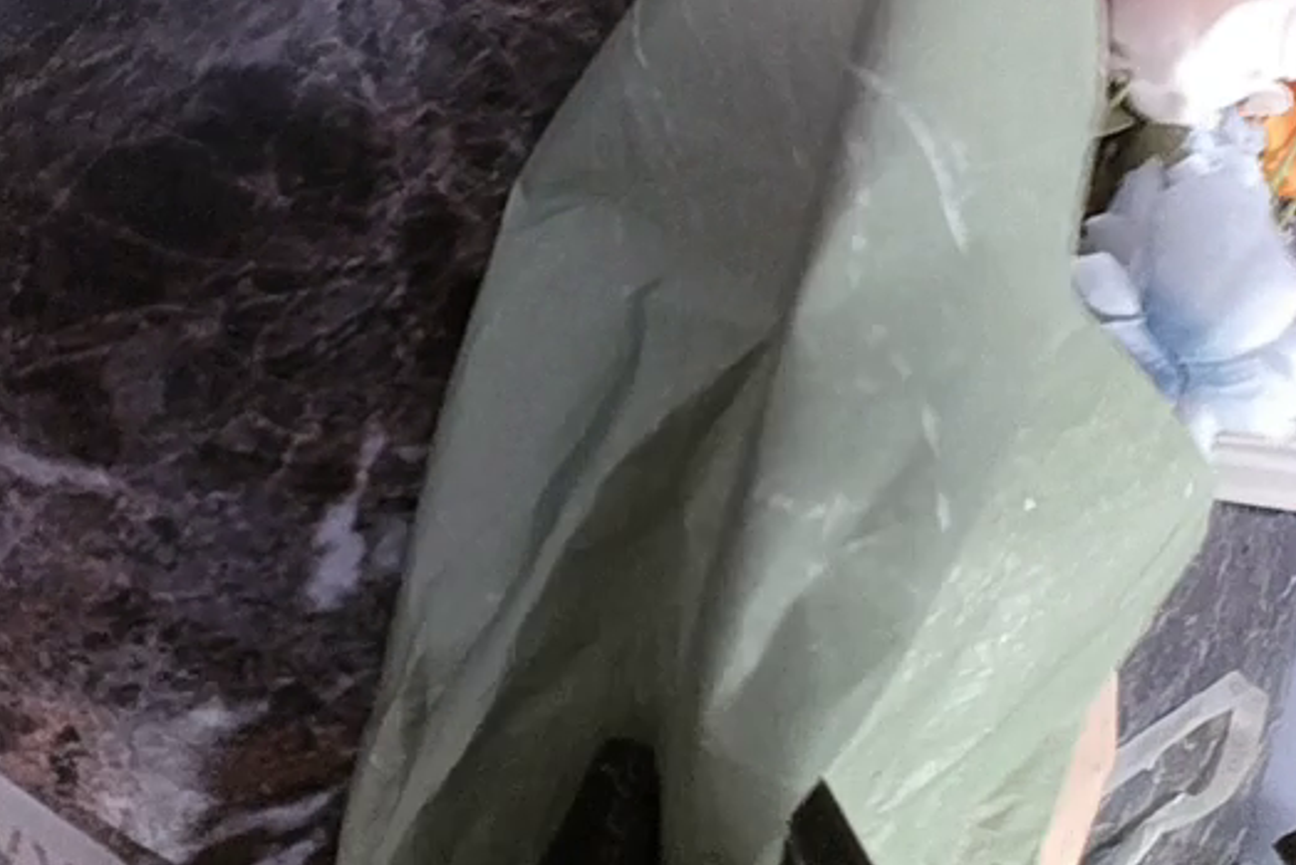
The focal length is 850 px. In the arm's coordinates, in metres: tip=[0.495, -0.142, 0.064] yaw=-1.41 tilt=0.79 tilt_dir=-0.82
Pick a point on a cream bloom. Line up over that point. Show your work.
Cream bloom: pixel (1212, 6)
Going straight down, the gripper lands at: (519, 655)
Error right in the image ≈ 0.099 m
Error up in the image ≈ 0.109 m
Image right, in the arm's axes = (cos(yaw), sin(yaw)) = (cos(-1.41), sin(-1.41)) = (0.160, -0.987)
Image up, in the arm's axes = (-sin(yaw), cos(yaw)) = (0.987, 0.160)
Move = error right * image right + error up * image up = 0.099 * (0.160, -0.987) + 0.109 * (0.987, 0.160) = (0.123, -0.080) m
Goal = tip + move = (0.495, -0.142) + (0.123, -0.080) = (0.618, -0.222) m
Distance to move = sqrt(0.123^2 + (-0.080)^2) = 0.147 m
Lined up before the move (within 0.02 m)? 0.147 >= 0.02, so no
